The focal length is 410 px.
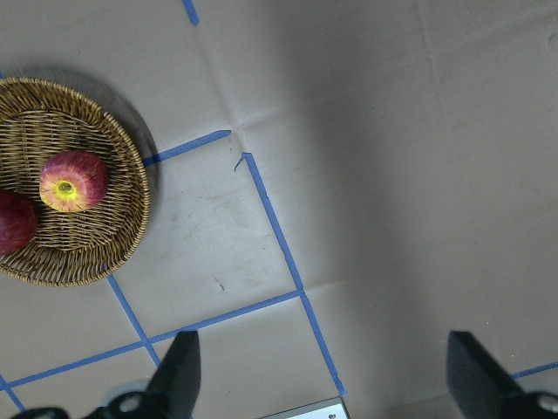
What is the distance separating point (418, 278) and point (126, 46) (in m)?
0.467

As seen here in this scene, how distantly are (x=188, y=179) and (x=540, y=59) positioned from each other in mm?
436

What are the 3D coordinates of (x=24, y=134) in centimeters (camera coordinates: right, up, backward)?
(-31.3, 8.9, -48.5)

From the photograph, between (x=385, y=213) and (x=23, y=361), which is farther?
(x=23, y=361)

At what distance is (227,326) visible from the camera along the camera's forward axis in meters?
0.583

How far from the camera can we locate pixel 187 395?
4.80 inches

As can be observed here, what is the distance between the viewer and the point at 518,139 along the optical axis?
495 mm

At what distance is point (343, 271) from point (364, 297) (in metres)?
0.050

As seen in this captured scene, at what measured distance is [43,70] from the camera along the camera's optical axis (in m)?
0.465

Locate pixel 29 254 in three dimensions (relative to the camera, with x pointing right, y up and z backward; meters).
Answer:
(-0.334, -0.059, -0.526)

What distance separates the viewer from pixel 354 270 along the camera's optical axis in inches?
21.77

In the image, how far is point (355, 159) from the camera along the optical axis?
19.77 inches

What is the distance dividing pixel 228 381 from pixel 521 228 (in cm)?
46.8

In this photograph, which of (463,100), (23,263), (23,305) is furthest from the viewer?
(23,305)

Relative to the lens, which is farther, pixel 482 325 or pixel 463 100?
pixel 482 325

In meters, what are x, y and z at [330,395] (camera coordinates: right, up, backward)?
(0.068, -0.286, -0.624)

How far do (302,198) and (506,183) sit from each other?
0.259m

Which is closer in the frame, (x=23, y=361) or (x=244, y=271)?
(x=244, y=271)

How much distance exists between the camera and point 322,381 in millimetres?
615

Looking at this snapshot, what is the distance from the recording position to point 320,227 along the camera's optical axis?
0.532 meters

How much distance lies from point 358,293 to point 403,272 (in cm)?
6.7

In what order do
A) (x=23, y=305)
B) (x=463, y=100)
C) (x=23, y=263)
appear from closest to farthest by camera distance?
1. (x=463, y=100)
2. (x=23, y=263)
3. (x=23, y=305)

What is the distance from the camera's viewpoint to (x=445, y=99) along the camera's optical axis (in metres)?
0.478
